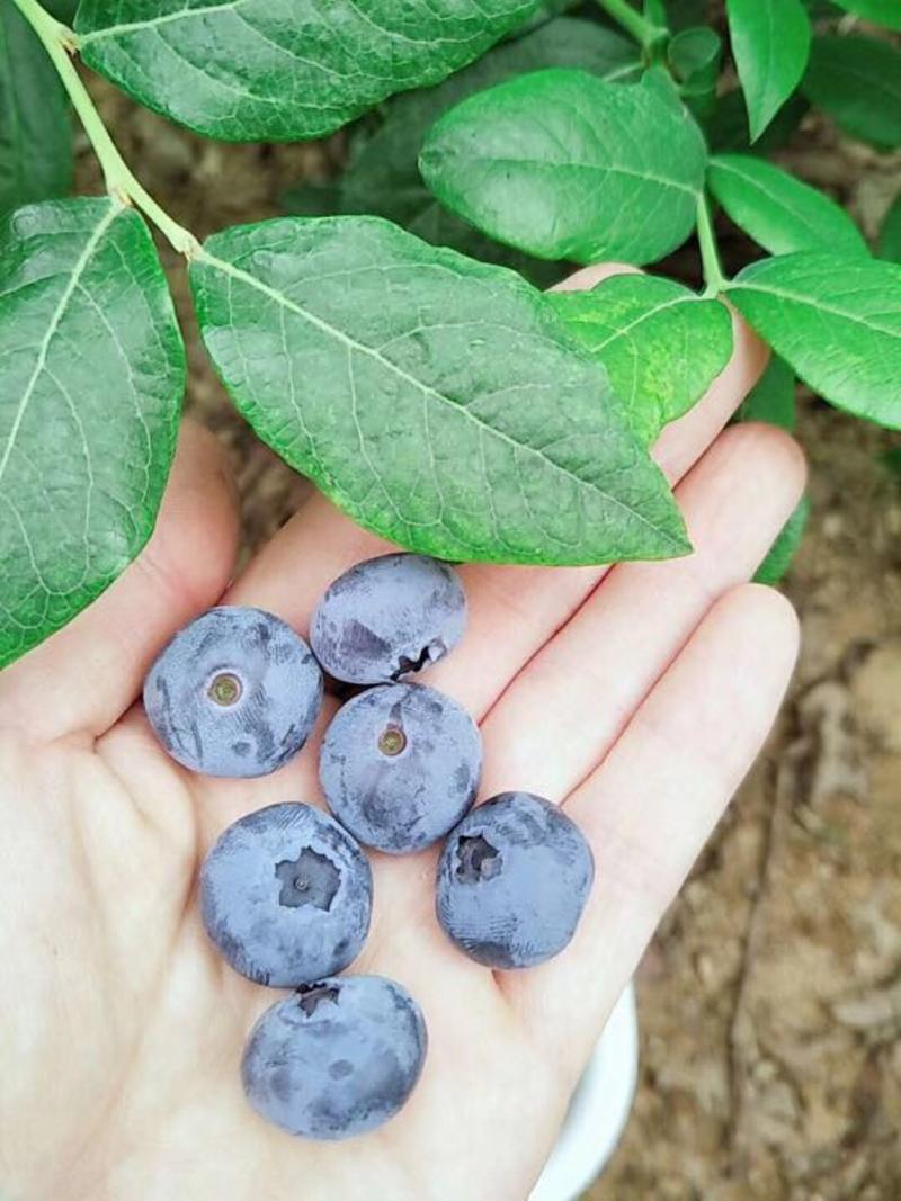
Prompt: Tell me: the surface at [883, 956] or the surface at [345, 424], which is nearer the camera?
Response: The surface at [345, 424]

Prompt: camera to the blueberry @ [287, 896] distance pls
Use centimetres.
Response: Approximately 25.2 centimeters

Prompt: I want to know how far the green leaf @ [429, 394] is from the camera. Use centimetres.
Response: Approximately 22.9 centimeters

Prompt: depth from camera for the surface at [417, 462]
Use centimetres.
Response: Approximately 22.8 centimeters

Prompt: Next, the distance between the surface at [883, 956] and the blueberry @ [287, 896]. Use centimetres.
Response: Approximately 14.8 centimeters

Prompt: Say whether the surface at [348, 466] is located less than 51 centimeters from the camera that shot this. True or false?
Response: True

